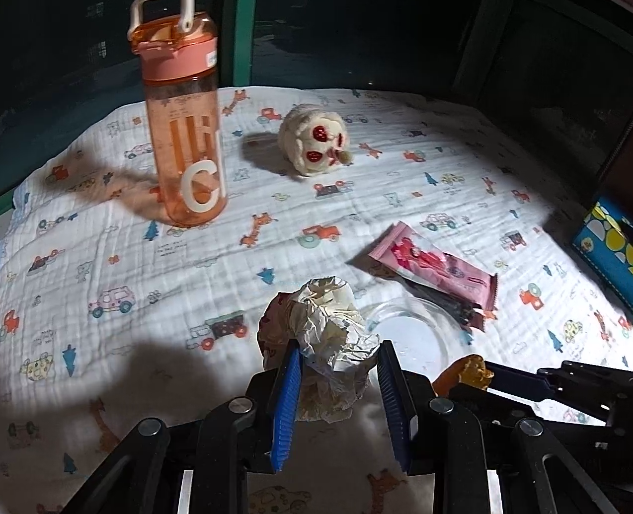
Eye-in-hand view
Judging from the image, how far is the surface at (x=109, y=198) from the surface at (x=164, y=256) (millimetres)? ~140 mm
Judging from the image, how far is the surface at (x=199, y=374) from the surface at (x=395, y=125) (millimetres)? ~526 mm
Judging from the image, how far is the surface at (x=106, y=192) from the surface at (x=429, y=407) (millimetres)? ~426 mm
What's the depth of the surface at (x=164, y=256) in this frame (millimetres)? ~284 mm
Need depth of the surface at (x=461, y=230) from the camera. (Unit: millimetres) ~356 mm
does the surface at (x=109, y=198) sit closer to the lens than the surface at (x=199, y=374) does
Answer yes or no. no
